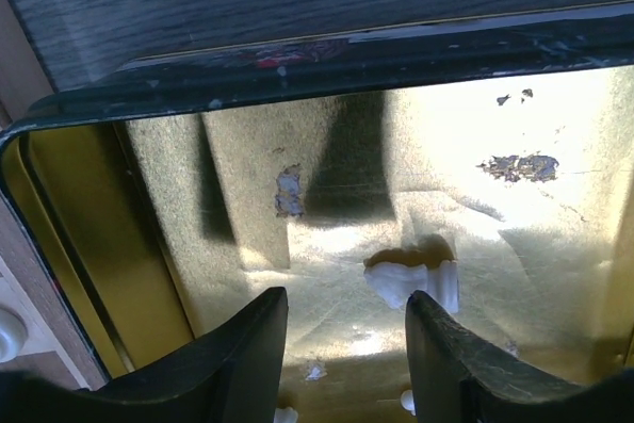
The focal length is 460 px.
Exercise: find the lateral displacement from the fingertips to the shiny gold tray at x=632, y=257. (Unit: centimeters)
That's 10.1 cm right.
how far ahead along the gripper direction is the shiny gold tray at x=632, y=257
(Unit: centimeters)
Roughly 1.7 cm.
